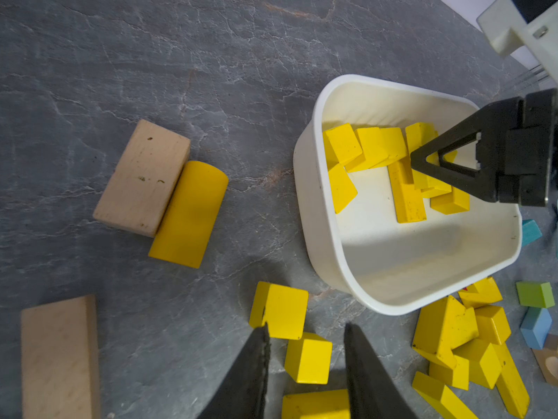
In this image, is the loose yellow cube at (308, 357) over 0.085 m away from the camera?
yep
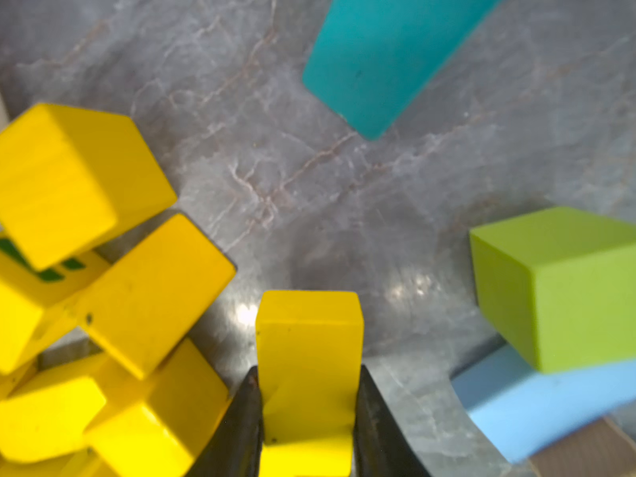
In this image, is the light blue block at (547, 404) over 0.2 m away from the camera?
nope
